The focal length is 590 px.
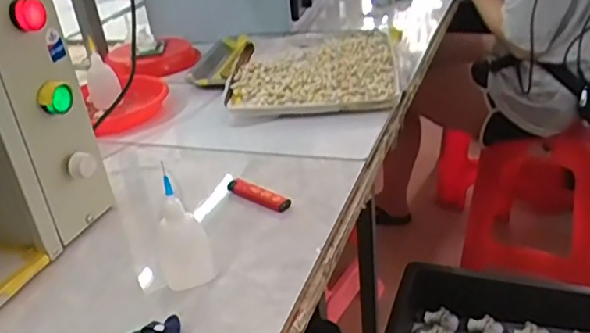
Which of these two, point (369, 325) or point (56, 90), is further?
point (369, 325)

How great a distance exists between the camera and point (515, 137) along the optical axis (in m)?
1.352

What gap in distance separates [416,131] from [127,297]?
1275mm

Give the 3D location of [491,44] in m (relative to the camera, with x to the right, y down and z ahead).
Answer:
(0.450, -0.278, 1.348)

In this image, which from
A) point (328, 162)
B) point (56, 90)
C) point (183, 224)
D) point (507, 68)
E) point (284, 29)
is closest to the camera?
point (183, 224)

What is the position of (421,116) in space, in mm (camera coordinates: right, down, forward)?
(343, -135, 1599)

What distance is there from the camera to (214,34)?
44.31 inches

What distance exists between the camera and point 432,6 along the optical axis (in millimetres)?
1416

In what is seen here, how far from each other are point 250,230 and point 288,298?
0.108 metres

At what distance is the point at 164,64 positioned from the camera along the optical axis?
1059mm

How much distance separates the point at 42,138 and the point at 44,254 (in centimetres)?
10.9

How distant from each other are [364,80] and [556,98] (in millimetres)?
621

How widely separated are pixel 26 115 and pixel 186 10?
62.7 centimetres

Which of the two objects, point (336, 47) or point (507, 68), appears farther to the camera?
point (507, 68)

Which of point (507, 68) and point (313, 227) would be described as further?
point (507, 68)

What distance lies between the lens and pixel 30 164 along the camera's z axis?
0.532 meters

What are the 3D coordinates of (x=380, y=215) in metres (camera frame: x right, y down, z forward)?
(0.270, 0.154, 1.857)

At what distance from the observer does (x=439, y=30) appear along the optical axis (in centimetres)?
126.7

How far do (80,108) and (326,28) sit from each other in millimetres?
855

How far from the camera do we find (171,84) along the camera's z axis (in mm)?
947

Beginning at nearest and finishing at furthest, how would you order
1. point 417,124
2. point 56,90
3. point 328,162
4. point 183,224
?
point 183,224 → point 56,90 → point 328,162 → point 417,124

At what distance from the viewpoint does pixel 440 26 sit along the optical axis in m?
1.264

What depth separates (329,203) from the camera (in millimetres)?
611
